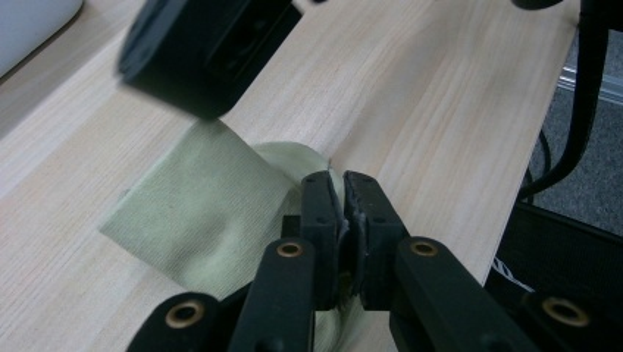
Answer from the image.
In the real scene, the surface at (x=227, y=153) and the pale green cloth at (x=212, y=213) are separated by 1.7 cm, point to point.
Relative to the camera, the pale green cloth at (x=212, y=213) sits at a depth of 8.8 cm.
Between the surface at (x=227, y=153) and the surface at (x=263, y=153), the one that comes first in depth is the surface at (x=227, y=153).
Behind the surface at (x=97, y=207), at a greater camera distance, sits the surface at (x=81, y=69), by 3.7 cm.
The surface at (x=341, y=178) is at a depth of 12.6 cm.
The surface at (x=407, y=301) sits 6.8 cm from the camera.
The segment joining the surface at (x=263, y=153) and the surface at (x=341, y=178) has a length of 3.2 cm.
